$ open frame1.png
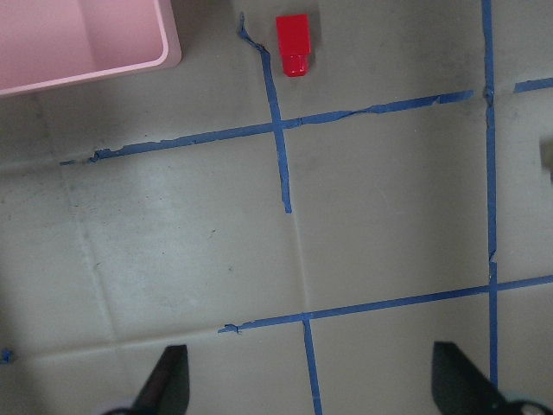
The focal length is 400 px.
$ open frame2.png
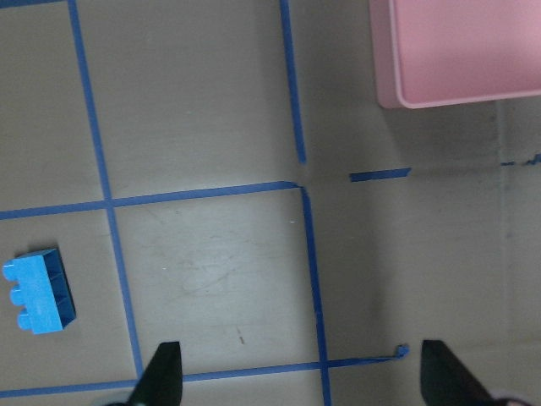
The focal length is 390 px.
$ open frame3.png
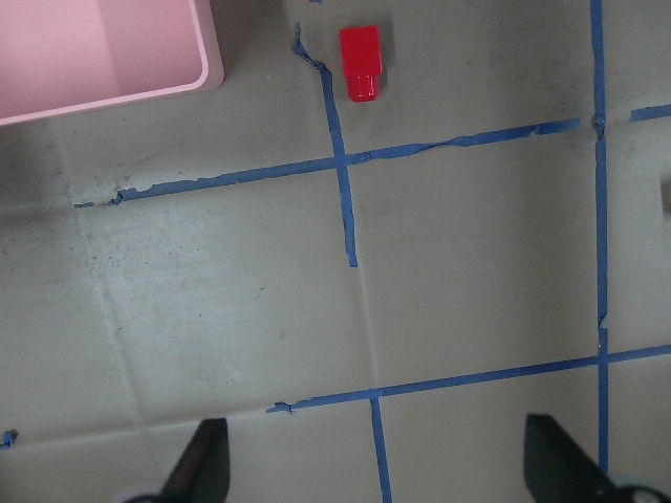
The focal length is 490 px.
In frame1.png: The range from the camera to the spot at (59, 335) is 20.0 in.
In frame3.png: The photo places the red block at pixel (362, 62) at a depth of 15.8 in.
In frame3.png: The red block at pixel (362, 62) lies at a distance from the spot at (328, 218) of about 5.6 in.
